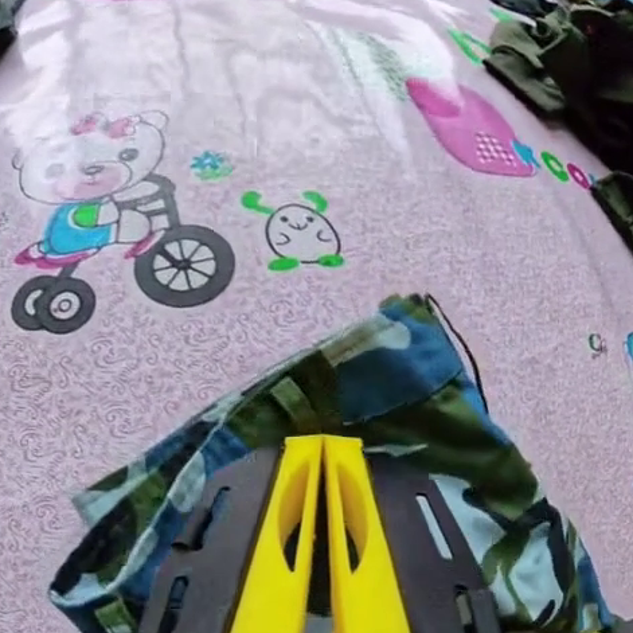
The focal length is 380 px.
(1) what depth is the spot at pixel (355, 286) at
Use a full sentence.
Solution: The spot at pixel (355, 286) appears at a camera distance of 0.275 m.
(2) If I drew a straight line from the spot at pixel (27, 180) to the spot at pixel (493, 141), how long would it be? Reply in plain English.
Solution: Straight-line distance, the spot at pixel (27, 180) to the spot at pixel (493, 141): 0.466 m.
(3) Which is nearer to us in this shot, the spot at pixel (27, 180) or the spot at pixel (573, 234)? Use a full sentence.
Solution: Between the spot at pixel (27, 180) and the spot at pixel (573, 234), the one closer to the camera is the spot at pixel (27, 180).
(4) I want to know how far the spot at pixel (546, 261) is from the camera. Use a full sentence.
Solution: Along the camera's viewing axis, the spot at pixel (546, 261) is 0.361 m out.
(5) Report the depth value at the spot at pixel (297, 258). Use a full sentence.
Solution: The range from the camera to the spot at pixel (297, 258) is 0.272 m.
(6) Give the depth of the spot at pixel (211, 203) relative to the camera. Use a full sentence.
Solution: Seen from the camera, the spot at pixel (211, 203) lies at a depth of 0.273 m.
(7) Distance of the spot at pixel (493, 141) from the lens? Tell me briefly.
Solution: The spot at pixel (493, 141) sits 0.419 m from the camera.
